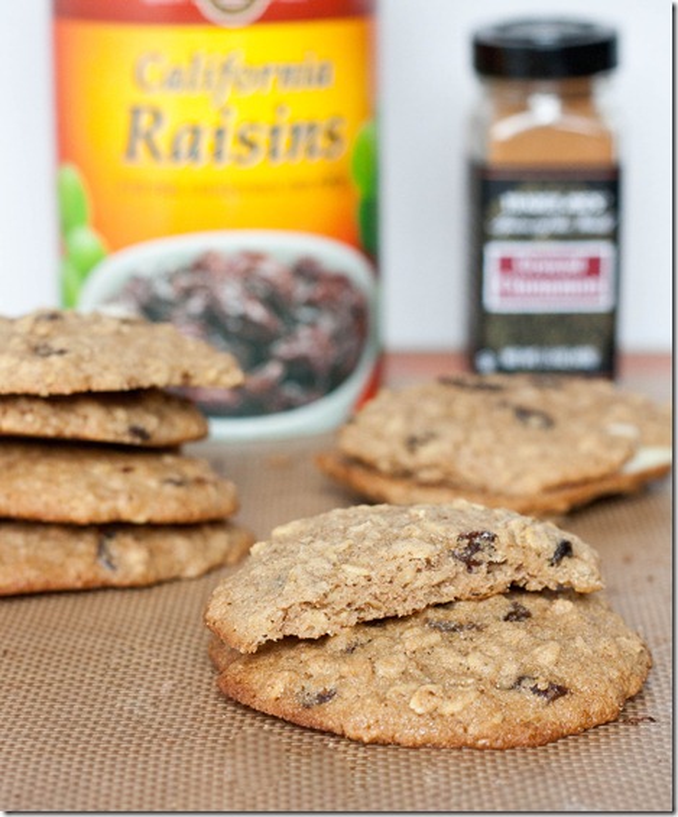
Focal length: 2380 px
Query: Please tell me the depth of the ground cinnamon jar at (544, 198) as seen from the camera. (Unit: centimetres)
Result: Depth: 64 cm.
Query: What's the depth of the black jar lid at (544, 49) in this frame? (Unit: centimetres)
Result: Close to 62 cm.
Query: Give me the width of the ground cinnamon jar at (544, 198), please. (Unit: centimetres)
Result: The ground cinnamon jar at (544, 198): about 4 cm.
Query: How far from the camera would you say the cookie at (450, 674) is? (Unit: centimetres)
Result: I'd estimate 47 cm.
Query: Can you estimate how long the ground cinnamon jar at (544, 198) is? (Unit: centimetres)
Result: Probably 9 cm.
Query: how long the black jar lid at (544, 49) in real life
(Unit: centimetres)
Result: I'd put the black jar lid at (544, 49) at 4 cm.
